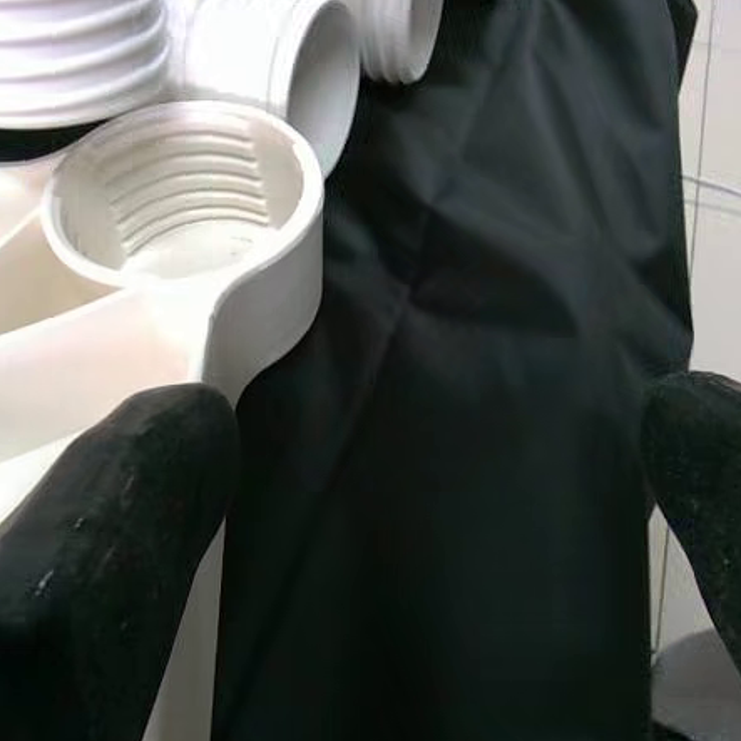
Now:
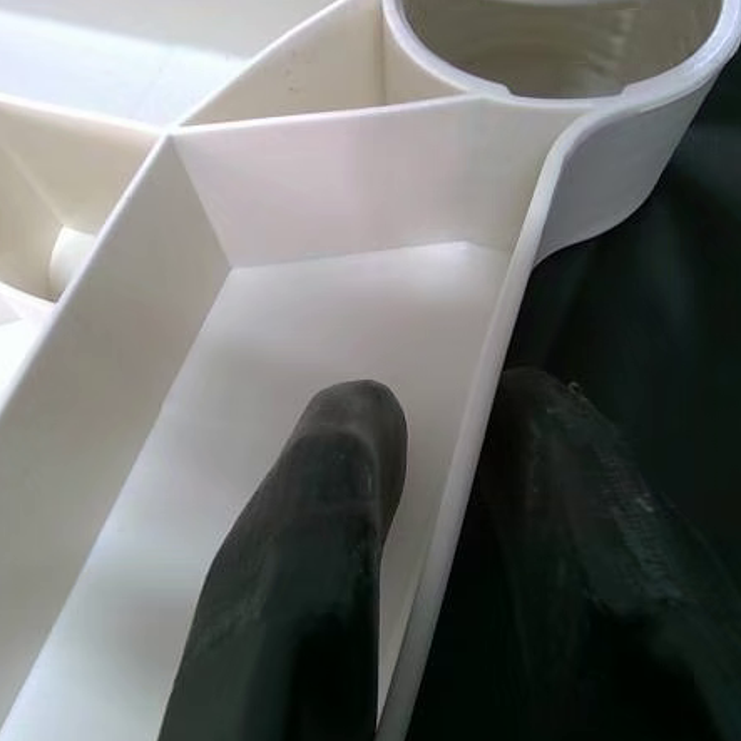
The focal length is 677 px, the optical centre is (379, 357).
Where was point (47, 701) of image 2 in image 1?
out of view
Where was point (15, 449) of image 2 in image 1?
out of view
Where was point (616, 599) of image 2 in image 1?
on the gripper
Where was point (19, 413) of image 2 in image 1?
out of view
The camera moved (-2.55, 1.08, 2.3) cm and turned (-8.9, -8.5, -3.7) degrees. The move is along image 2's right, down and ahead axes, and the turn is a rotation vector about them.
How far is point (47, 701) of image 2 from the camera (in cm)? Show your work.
Same point in image 1: out of view, so can't triangulate
Depth by eye ≈ 10.9 cm
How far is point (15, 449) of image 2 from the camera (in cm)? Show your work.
Same point in image 1: out of view, so can't triangulate
Depth by eye ≈ 9.9 cm
